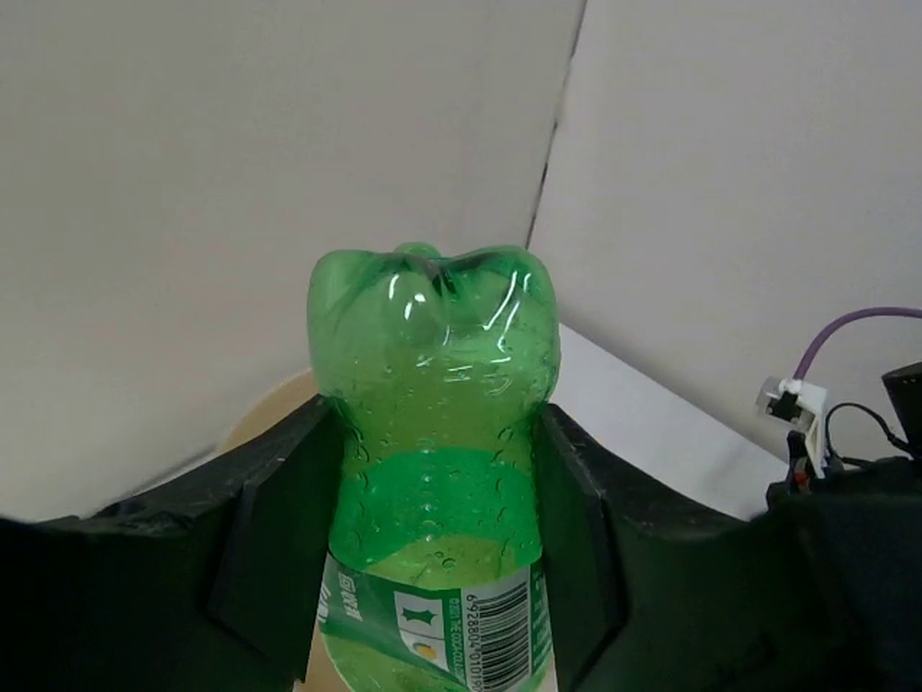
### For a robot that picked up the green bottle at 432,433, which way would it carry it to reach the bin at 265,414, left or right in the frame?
left

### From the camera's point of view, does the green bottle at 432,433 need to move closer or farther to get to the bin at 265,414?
farther

